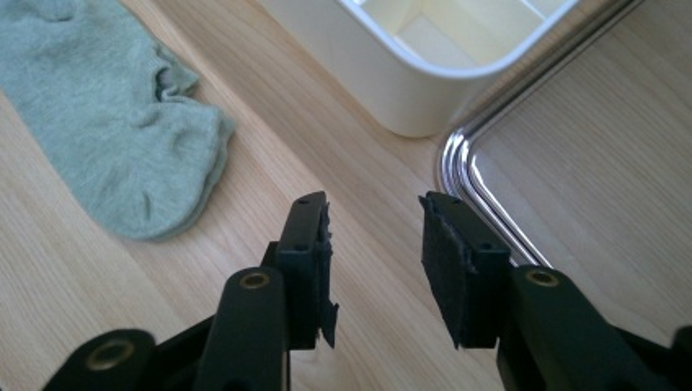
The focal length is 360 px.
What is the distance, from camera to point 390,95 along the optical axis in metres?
0.138

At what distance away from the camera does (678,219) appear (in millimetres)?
171

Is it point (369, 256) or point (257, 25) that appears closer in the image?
point (369, 256)

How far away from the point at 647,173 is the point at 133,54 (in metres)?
0.271

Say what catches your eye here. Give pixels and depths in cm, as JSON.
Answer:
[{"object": "sock", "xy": [105, 105], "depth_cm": 18.0}]

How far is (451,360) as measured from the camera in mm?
163

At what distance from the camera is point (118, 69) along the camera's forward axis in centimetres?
18.5

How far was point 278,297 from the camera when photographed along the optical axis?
63mm

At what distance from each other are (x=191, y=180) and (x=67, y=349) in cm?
10.0

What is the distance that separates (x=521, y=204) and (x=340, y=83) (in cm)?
11.0

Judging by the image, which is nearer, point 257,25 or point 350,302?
point 350,302

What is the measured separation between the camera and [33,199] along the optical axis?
0.180 metres

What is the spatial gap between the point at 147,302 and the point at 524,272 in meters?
0.169

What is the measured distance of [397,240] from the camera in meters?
0.173

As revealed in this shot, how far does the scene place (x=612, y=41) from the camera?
0.614 feet

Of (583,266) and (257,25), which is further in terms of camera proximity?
(257,25)

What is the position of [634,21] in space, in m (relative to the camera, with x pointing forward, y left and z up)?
(0.189, -0.155, 0.093)

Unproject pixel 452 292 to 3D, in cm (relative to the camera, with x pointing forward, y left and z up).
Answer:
(7.8, -2.4, -2.2)
